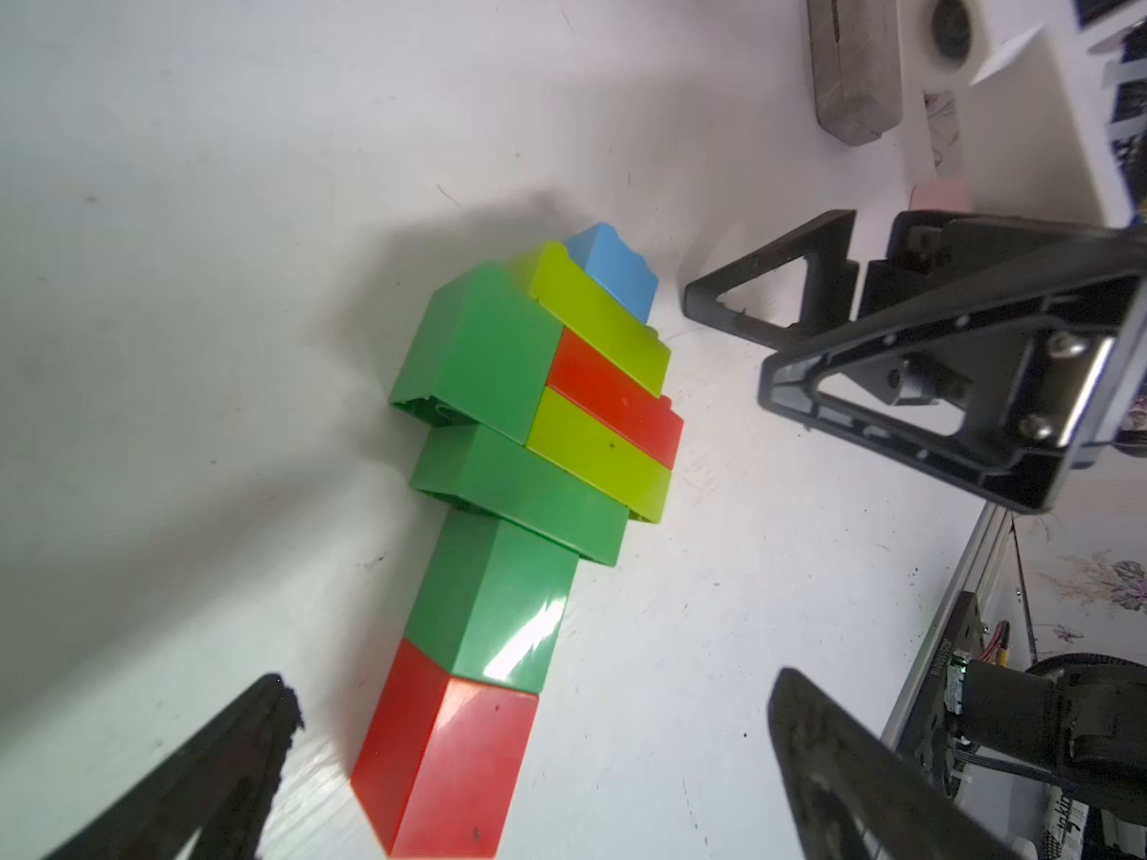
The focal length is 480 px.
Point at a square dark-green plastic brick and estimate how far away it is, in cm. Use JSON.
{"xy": [476, 470], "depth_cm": 12.6}
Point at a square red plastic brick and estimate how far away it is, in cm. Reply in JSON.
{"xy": [437, 768], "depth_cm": 11.9}
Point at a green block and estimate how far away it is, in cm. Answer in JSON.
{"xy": [500, 577], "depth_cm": 13.0}
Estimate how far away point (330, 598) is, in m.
0.14
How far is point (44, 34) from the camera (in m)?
0.10
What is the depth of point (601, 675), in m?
0.19
